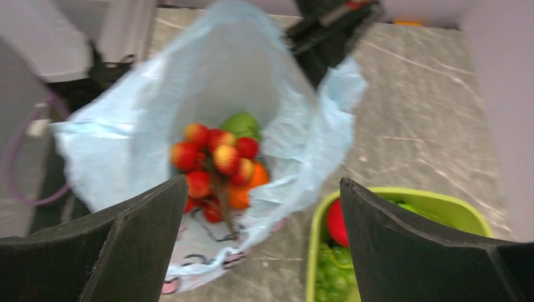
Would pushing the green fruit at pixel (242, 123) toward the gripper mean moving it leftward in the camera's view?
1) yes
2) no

2

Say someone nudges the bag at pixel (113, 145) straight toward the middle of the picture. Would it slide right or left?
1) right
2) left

1

